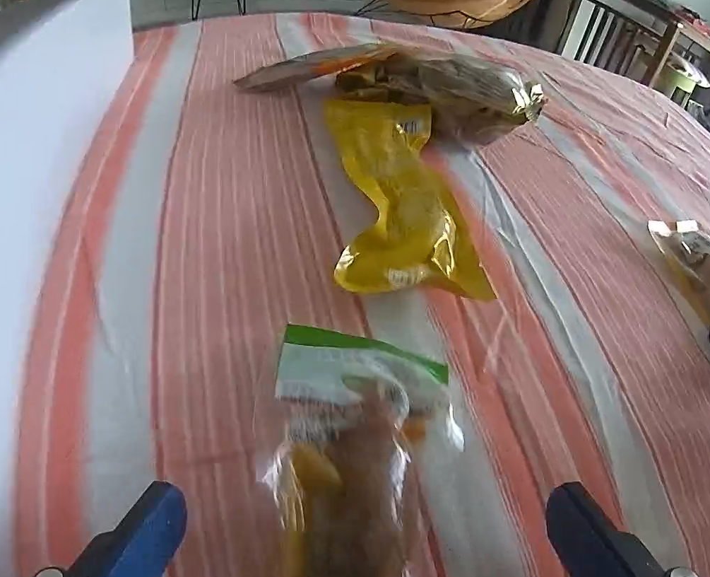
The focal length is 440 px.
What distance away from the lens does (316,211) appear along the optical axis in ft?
0.68

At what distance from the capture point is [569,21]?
5.870ft

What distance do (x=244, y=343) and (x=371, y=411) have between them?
0.06 metres

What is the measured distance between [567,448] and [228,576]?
0.417 ft

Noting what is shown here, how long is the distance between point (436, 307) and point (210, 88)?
24.9 centimetres

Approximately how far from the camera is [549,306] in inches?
7.37

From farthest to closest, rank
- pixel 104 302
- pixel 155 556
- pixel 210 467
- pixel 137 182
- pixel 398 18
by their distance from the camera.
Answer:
1. pixel 398 18
2. pixel 137 182
3. pixel 104 302
4. pixel 210 467
5. pixel 155 556

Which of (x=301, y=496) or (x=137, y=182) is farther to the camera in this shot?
(x=137, y=182)

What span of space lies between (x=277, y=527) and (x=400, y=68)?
25.6cm

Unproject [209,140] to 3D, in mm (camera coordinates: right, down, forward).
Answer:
(-87, -92, 244)

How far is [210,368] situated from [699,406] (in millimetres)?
226

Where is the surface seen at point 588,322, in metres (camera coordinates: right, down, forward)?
(0.111, 0.013, 0.186)

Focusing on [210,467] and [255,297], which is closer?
[210,467]

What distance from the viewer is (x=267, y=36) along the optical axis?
38.8 centimetres

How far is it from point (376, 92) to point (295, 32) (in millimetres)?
224

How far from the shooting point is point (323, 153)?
244 mm

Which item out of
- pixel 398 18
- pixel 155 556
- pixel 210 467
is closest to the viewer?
pixel 155 556

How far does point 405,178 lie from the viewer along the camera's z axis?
0.657 ft

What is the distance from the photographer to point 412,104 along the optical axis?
0.826 feet

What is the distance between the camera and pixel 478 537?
11.8 cm

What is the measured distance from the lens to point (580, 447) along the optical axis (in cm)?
14.2

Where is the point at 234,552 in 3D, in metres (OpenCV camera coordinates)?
(-0.036, 0.076, 0.107)

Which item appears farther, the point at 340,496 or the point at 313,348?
the point at 313,348
